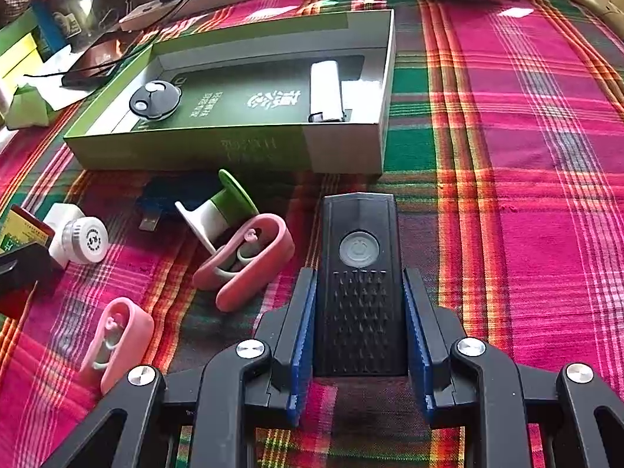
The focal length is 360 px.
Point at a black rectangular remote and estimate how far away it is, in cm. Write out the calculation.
Location: (359, 304)
Endpoints: (317, 284), (401, 284)
Size in the image = 401 - 317 = 84 px
True size ≈ 2.6 cm
Depth = focal length × true size / size in the image = 360 × 2.6 / 84 = 11.1 cm
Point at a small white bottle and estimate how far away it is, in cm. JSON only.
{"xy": [81, 238], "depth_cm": 15.8}
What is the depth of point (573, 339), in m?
0.12
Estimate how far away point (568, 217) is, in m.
0.16
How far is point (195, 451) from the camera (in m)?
0.05
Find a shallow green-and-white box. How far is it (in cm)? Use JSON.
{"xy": [251, 83], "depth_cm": 27.5}
